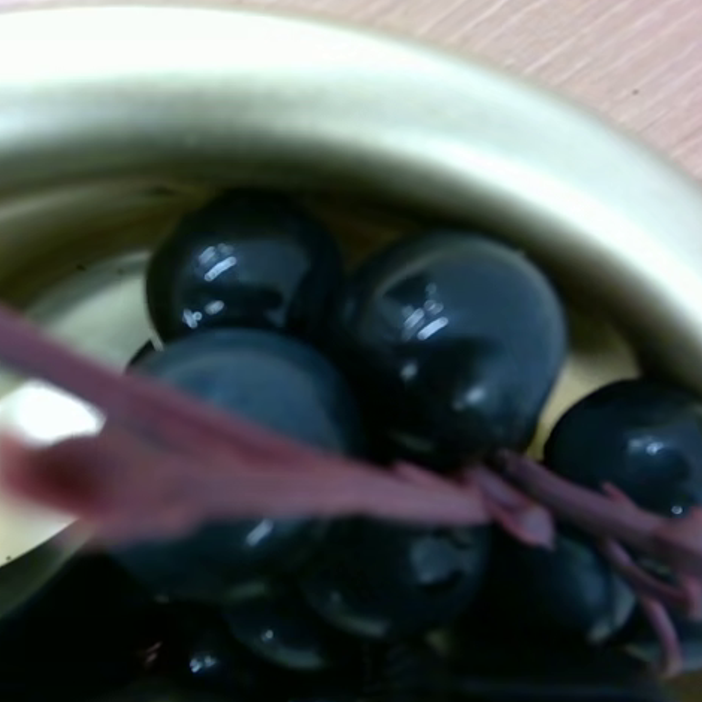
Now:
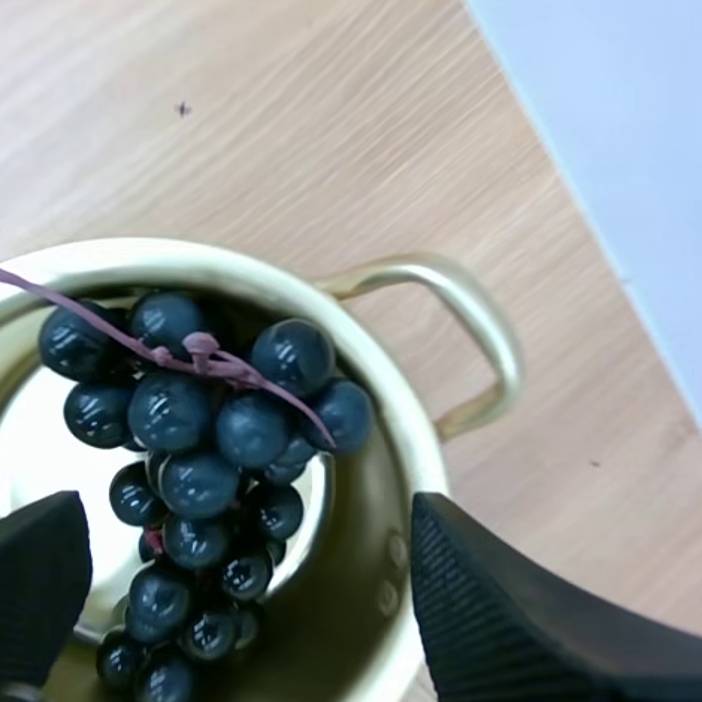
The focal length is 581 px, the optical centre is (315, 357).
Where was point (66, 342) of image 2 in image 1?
moved
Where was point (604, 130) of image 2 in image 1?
out of view
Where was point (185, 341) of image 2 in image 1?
moved
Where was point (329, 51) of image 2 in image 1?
out of view
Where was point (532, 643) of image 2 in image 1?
on the gripper
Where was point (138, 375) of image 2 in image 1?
moved
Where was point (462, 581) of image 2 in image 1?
on the gripper
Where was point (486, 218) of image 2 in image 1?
out of view
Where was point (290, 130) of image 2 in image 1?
out of view
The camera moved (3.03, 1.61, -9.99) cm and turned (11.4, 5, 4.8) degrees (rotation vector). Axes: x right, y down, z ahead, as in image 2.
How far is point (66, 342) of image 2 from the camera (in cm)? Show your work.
In image 1: it moved, so can't triangulate
Depth ≈ 13.5 cm
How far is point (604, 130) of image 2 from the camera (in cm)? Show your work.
In image 1: out of view, so can't triangulate
Depth ≈ 24.3 cm
